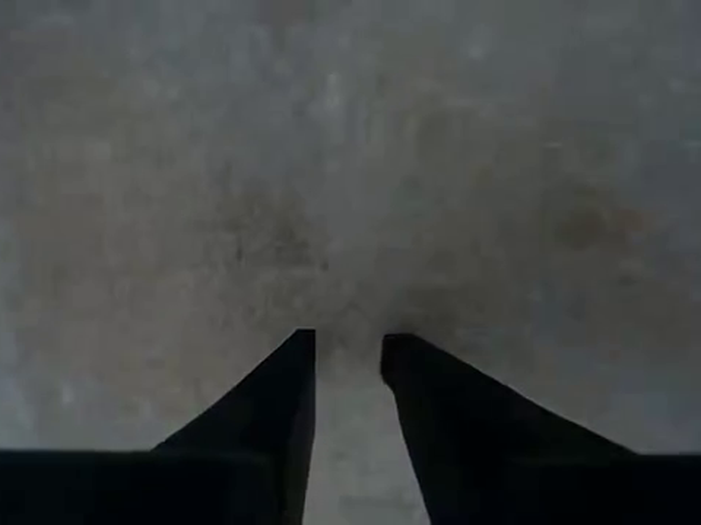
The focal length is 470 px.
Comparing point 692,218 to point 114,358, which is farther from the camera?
point 114,358

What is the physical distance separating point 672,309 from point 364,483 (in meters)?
0.077

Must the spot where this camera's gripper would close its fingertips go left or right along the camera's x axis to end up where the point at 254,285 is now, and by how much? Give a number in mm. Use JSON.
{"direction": "left", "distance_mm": 22}

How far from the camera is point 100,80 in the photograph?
95mm

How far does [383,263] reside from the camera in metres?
0.101

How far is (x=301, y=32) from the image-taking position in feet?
0.294

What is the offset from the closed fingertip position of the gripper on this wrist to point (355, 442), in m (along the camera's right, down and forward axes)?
(0.001, 0.023, 0.004)

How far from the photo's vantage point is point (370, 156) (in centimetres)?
9.5

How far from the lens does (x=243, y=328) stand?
10.8cm

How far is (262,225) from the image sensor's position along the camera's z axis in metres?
0.101

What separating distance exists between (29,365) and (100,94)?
7.4cm

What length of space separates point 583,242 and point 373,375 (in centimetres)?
5.1

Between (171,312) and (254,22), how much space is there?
6.6 cm

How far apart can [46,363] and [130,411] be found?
0.084 ft

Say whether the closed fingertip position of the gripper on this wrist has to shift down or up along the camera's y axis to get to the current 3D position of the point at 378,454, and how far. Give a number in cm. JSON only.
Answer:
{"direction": "down", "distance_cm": 2.6}

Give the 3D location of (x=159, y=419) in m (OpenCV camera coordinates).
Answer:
(-0.049, 0.041, 0.118)

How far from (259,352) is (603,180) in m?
0.079

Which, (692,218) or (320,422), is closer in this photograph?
(692,218)

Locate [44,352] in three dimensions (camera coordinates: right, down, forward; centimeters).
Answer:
(-7.9, 2.3, 11.5)

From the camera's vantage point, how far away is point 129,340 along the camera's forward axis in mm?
112

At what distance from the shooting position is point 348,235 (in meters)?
0.100

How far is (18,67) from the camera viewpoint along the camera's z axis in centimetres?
9.6

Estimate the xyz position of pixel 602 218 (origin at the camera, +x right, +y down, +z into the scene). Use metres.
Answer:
(0.047, -0.008, 0.093)

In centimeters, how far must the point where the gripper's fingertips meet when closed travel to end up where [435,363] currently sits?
2.8
